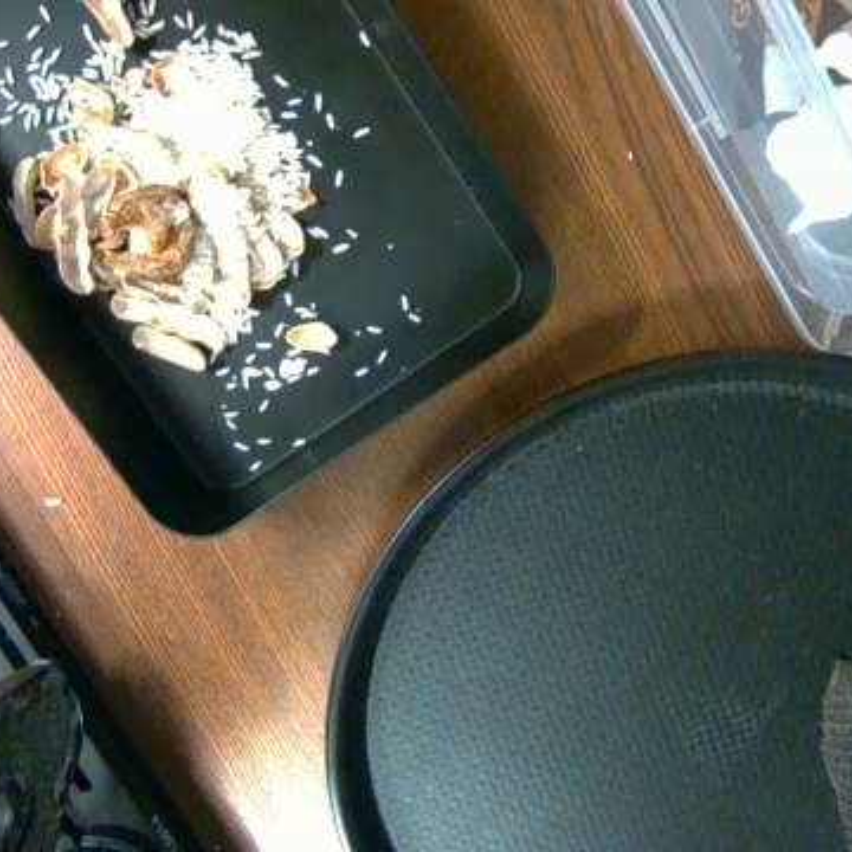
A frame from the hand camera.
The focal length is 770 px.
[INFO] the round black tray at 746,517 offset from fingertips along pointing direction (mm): 220
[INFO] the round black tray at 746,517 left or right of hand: right
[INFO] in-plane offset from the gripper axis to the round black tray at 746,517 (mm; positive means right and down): 130, 114
